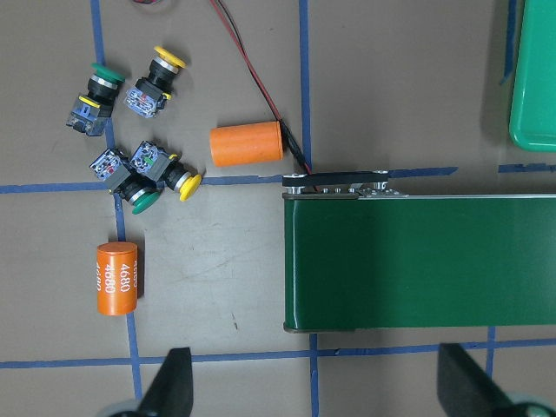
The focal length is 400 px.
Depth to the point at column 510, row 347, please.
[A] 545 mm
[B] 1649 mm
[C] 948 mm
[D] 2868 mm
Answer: A
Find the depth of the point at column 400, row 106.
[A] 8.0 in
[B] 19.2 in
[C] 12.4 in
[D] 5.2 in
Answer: B
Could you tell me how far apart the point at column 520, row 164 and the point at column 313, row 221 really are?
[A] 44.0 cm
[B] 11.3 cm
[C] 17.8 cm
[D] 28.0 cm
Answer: D
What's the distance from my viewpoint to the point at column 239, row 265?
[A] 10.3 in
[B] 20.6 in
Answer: B
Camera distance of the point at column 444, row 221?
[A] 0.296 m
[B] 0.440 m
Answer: B
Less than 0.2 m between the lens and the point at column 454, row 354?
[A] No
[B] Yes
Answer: B
